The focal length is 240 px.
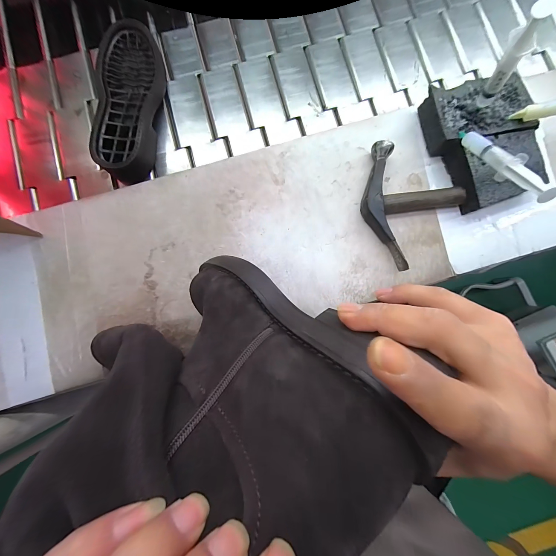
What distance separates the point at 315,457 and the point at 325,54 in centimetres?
56.5

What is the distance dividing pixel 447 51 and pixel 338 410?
0.612 m

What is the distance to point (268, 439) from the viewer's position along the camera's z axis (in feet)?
0.373

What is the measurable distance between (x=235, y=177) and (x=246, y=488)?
1.085 ft

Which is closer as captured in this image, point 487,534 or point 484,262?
point 484,262

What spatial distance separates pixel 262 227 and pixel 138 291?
0.185 metres

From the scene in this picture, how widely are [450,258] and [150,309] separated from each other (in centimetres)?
41.0

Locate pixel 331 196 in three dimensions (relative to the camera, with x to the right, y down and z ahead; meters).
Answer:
(0.075, -0.114, 0.335)

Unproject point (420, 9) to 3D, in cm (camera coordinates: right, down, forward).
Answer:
(25.7, -48.4, 43.1)

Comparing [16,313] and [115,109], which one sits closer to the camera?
[16,313]

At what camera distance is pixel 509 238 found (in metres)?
0.328

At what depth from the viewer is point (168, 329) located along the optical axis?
30.8 centimetres

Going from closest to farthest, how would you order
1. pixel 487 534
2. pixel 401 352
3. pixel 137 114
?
pixel 401 352, pixel 137 114, pixel 487 534

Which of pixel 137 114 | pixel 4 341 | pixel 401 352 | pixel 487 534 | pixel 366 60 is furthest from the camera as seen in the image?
pixel 487 534

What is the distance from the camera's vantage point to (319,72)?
411 millimetres

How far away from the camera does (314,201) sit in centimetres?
33.4

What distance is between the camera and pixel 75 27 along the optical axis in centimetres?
41.8

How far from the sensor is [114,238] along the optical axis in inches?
12.75

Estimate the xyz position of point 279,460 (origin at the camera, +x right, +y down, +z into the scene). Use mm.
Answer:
(1, 82, 107)

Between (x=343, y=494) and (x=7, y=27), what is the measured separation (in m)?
0.804

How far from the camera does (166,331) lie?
1.013 feet

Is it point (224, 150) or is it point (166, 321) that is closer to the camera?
point (166, 321)

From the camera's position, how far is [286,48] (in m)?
0.416
